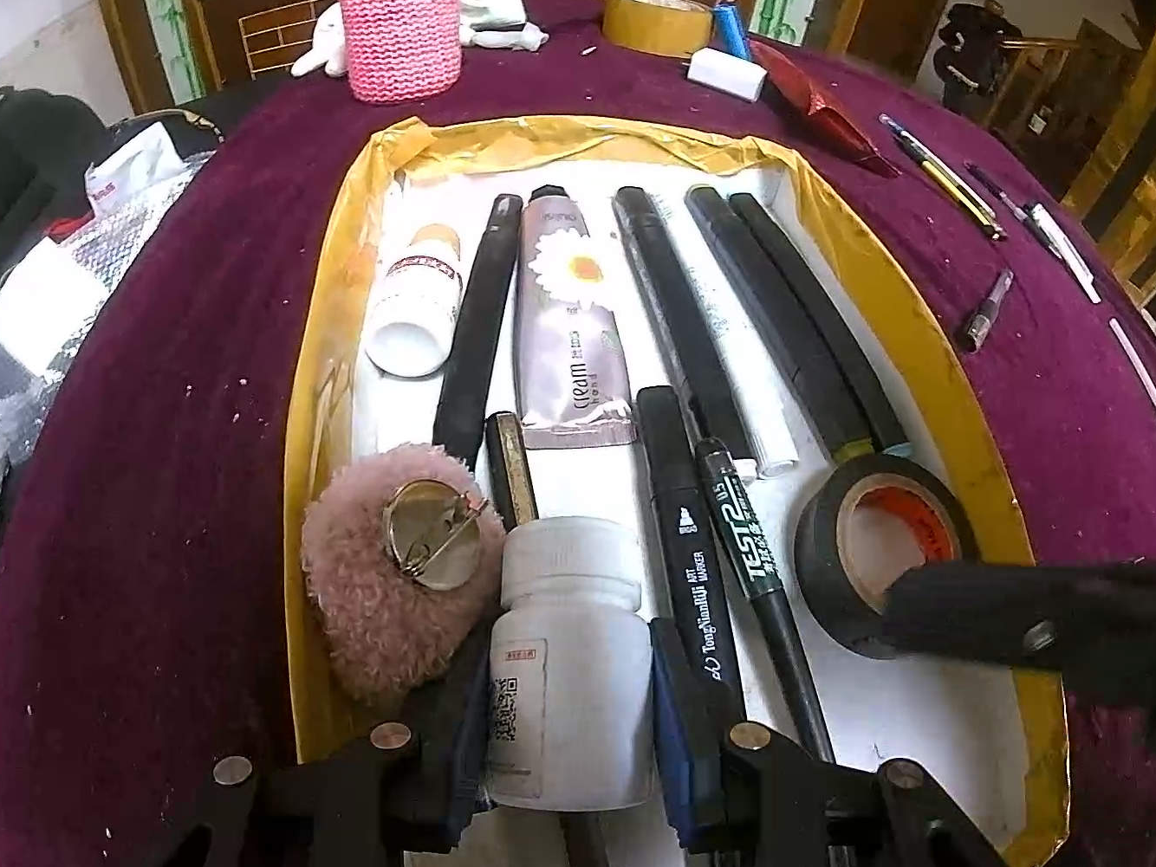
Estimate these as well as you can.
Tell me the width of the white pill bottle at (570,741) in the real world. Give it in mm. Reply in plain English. Around 30mm across.
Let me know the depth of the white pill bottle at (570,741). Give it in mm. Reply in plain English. About 85mm from the camera.
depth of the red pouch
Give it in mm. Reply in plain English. I'd say 256mm.
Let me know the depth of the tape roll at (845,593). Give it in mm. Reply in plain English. The tape roll at (845,593) sits about 124mm away.
